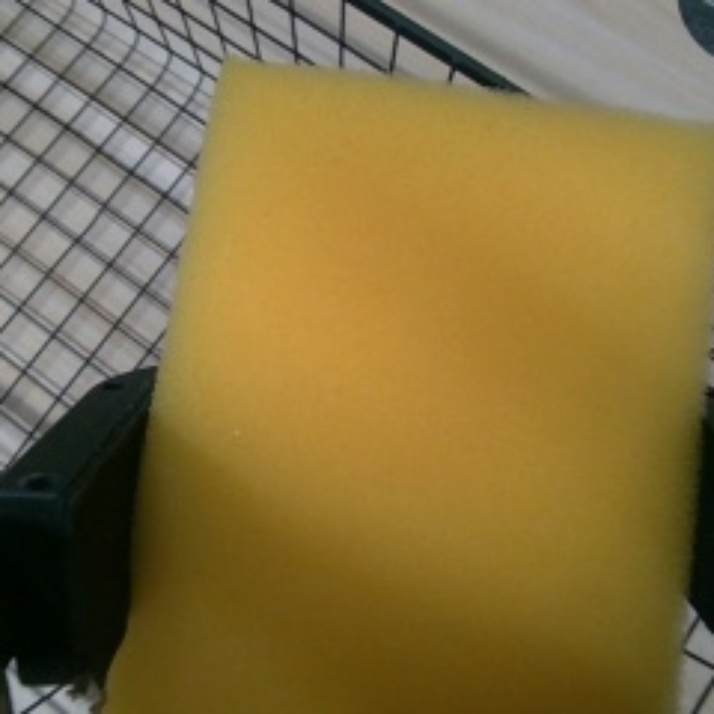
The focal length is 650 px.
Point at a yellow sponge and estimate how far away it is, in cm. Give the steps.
Position in the image: (412, 528)
Opposite edges: (157, 385), (693, 440)
Span in pixels = √((693 − 157)² + (440 − 385)²) = 539 px
True span ≈ 6.1 cm
Distance = focal length × true span ÷ span in pixels = 650 × 6.1 ÷ 539 = 7.4 cm
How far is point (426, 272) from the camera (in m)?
0.073
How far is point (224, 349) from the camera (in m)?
0.074
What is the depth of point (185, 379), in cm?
7.4
